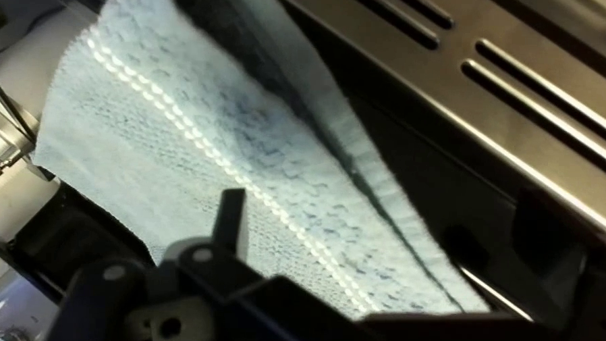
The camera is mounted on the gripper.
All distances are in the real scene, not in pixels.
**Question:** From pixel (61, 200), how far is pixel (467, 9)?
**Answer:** 691 mm

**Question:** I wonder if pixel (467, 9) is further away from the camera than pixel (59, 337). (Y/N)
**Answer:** Y

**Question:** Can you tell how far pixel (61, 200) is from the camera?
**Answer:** 739 mm

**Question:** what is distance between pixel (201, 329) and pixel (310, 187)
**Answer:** 70 mm

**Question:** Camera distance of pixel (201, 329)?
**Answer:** 117 mm

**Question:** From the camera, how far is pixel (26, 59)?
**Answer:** 315 mm

